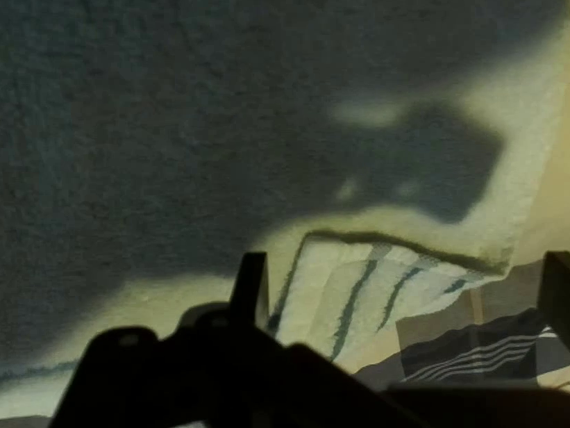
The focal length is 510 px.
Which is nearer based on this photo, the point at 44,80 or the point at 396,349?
the point at 44,80

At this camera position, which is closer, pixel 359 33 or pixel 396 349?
pixel 359 33

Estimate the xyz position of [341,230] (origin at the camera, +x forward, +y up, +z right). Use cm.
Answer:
(18.2, -0.6, 2.0)

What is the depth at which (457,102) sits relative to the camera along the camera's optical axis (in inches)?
6.10

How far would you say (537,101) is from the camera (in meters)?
0.164

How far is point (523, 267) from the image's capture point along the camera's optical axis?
42.0 centimetres

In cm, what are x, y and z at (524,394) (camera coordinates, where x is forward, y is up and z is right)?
(9.2, -3.3, 4.4)

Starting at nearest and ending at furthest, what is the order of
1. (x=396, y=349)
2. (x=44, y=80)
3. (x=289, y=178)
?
(x=44, y=80), (x=289, y=178), (x=396, y=349)

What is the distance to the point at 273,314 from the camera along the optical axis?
20.2 centimetres

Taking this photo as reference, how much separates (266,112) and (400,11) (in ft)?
0.143

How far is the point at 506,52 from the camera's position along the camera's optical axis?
14.7 cm

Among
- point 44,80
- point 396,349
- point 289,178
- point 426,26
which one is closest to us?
point 44,80

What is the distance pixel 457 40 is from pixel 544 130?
2.33 inches

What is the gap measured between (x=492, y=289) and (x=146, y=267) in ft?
1.153

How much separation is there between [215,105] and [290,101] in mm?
21

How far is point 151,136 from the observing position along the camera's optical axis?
0.131 meters

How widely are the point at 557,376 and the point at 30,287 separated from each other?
63.9 centimetres

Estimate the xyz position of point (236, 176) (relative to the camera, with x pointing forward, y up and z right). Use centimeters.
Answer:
(14.8, 1.1, -1.4)

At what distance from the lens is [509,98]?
0.159m

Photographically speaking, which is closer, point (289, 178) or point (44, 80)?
point (44, 80)

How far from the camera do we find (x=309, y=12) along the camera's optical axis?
12.3 centimetres

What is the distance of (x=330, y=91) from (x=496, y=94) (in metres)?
0.057

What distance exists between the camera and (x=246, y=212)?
0.159 meters
